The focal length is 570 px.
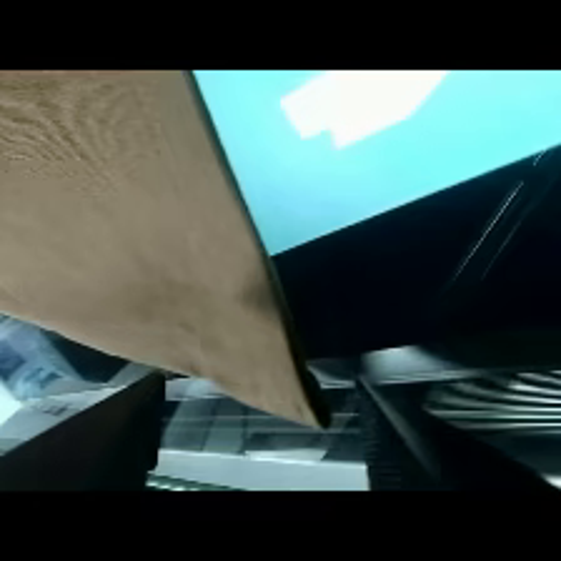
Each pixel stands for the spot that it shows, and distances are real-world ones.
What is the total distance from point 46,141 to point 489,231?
5.61 inches

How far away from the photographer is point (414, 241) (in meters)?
0.14

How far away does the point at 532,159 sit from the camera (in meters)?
0.11

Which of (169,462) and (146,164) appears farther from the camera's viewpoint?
(169,462)

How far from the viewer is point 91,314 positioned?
0.860 feet

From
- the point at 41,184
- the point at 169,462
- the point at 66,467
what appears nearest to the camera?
the point at 66,467

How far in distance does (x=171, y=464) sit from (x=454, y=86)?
0.850 ft

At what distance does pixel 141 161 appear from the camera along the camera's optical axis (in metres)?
0.17

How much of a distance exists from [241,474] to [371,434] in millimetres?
138

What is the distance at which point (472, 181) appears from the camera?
12.2 cm

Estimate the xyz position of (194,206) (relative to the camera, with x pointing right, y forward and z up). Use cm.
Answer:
(-1.5, 17.4, 3.2)

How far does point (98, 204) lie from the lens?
20.1cm

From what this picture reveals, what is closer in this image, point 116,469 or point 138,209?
point 116,469

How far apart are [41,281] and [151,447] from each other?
14.3 cm

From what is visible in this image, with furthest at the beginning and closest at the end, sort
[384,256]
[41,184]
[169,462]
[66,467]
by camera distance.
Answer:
[169,462] > [41,184] > [384,256] > [66,467]

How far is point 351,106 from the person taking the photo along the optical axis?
4.91 inches

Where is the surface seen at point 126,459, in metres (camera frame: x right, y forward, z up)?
(-0.027, 0.133, -0.034)

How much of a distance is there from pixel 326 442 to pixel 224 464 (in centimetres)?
8.1

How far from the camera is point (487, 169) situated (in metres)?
0.12

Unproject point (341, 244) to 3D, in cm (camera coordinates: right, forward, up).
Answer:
(2.6, 15.3, 1.8)

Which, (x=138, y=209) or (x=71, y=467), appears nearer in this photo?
(x=71, y=467)

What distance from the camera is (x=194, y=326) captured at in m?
0.22
